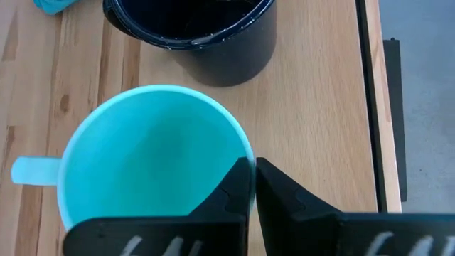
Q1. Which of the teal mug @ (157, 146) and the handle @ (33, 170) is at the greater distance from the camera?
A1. The teal mug.

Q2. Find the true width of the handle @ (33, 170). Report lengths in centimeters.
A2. 1.2 centimeters.

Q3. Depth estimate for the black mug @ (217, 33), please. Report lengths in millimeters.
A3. 111 millimeters.

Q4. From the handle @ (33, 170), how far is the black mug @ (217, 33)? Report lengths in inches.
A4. 4.0 inches.

